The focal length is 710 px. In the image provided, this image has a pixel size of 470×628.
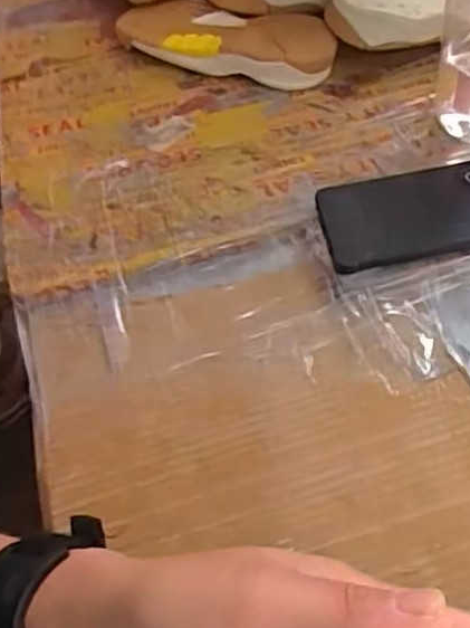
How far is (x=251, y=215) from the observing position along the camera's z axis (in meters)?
0.542

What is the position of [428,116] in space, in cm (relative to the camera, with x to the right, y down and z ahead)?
(16.7, -16.8, 59.7)

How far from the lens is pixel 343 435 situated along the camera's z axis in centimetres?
41.7

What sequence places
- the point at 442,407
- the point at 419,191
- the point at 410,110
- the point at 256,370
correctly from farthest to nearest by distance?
the point at 410,110 → the point at 419,191 → the point at 256,370 → the point at 442,407

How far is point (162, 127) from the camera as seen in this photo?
62.2cm

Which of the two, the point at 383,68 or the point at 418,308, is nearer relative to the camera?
the point at 418,308

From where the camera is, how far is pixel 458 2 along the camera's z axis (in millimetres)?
569

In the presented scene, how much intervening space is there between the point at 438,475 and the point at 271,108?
36.8cm

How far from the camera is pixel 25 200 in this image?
584mm

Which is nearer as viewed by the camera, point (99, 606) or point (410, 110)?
point (99, 606)

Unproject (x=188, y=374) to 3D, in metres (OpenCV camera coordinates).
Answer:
(-0.028, 0.040, 0.465)

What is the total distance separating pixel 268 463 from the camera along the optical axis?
0.414m

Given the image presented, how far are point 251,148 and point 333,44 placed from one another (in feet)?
0.431

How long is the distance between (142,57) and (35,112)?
4.41 inches

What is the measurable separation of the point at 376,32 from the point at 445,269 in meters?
0.263

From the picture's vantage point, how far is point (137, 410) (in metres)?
0.455

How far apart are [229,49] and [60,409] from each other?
1.177 feet

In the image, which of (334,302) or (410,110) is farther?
(410,110)

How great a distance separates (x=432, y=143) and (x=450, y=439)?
26.9 centimetres

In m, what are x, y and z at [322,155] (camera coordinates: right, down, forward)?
(0.073, -0.128, 0.576)

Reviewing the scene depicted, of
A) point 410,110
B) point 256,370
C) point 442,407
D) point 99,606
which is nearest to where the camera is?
point 99,606

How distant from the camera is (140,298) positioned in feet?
1.681

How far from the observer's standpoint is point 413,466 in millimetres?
395
